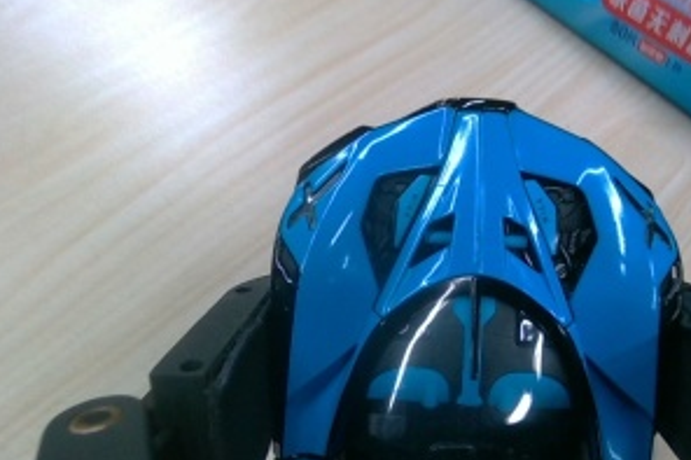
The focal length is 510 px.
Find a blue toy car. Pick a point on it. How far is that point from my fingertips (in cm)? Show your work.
Where the fingertips would meet: at (454, 307), depth ≈ 11.4 cm
Blue toy car: at (475, 283), depth ≈ 7.4 cm
Forward = object depth - fingertip depth = 7.4 - 11.4 = -4.0 cm
Right of the fingertips ≈ 0.0 cm
Down from the fingertips ≈ -0.6 cm
Total distance = √(forward² + right² + down²) = √((-4.0)² + 0.0² + (-0.6)²) = 4.0 cm
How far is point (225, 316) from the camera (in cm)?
7.8
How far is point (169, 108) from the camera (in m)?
0.202
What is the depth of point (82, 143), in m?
0.191
